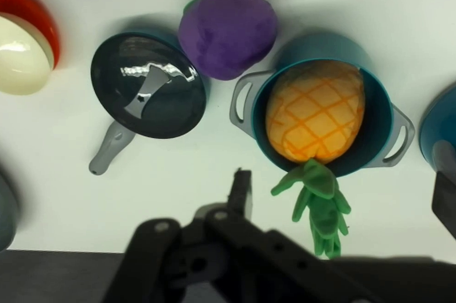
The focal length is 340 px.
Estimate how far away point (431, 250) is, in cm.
45.9
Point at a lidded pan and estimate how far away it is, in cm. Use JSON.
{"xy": [150, 91], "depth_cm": 31.3}
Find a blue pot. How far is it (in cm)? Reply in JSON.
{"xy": [325, 46], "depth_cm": 27.0}
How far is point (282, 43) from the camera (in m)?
0.319
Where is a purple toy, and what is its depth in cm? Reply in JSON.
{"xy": [228, 32], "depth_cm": 25.9}
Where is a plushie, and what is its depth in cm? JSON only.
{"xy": [318, 110], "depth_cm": 24.7}
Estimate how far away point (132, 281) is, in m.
0.086
